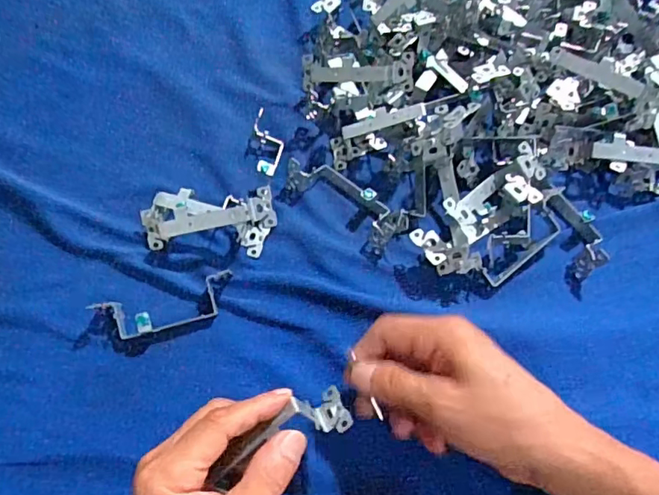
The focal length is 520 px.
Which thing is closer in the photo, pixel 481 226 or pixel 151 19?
pixel 481 226

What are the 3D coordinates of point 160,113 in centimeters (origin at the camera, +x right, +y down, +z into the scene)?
(-15.7, -12.5, 48.6)

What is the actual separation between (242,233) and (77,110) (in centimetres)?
21.4

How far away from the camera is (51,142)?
0.473 meters

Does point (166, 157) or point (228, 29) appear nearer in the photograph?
point (166, 157)

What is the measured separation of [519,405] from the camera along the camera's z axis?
0.919 ft

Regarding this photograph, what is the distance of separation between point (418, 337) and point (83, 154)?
1.115ft

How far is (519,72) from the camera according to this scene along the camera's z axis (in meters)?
0.432

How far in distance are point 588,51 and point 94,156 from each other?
0.455 meters

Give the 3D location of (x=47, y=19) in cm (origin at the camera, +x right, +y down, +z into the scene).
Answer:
(-29.6, -23.9, 54.8)

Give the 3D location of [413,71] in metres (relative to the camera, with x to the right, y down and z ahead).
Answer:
(0.074, -0.155, 0.458)

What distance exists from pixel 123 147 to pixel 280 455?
0.317m

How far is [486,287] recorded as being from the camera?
403mm

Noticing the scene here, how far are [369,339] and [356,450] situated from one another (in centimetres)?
8.6

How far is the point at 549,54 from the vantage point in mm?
457

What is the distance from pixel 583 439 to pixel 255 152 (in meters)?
0.331

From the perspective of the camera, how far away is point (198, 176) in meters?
0.454

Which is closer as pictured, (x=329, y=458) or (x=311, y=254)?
(x=329, y=458)

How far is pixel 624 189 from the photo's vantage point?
0.434 metres

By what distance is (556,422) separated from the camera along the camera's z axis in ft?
0.930

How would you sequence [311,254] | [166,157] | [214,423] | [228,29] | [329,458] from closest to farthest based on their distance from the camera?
[214,423] < [329,458] < [311,254] < [166,157] < [228,29]

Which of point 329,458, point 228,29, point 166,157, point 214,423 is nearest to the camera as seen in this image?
point 214,423

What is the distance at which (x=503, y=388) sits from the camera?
0.931 ft
